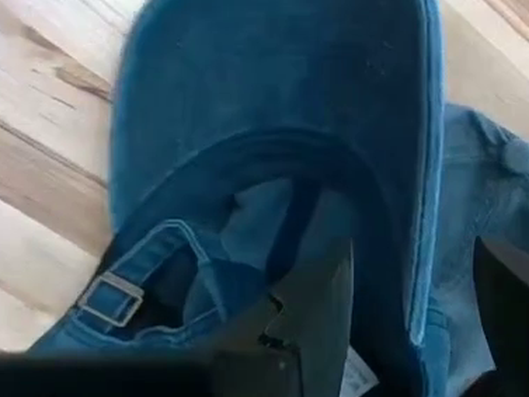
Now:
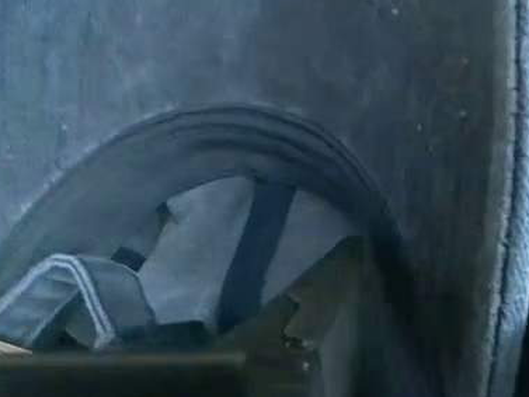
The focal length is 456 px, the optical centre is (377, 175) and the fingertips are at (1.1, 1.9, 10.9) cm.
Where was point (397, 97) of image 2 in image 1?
[382, 124]
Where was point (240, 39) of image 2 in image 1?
[294, 89]
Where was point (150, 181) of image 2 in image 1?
[228, 179]
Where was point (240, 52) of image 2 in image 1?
[294, 96]
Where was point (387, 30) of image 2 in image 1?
[379, 83]
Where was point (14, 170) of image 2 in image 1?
[144, 167]
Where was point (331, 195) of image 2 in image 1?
[346, 189]
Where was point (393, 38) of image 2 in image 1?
[382, 88]
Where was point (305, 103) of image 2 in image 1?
[332, 126]
